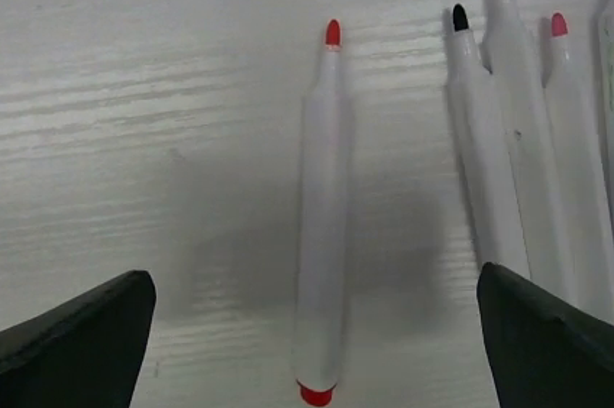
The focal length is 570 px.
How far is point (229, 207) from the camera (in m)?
0.168
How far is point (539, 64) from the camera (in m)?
0.165
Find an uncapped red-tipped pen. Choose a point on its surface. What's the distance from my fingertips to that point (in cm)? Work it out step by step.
Where the fingertips would meet: at (314, 282), depth: about 14.9 cm
Uncapped red-tipped pen: at (325, 219), depth: about 17.0 cm
Forward = object depth - fingertip depth = 17.0 - 14.9 = 2.1 cm
Right of the fingertips: about 0.3 cm
Down from the fingertips: about -1.6 cm
Distance = sqrt(forward^2 + right^2 + down^2) = sqrt(2.1^2 + 0.3^2 + (-1.6)^2) = 2.7 cm
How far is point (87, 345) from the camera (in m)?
0.111
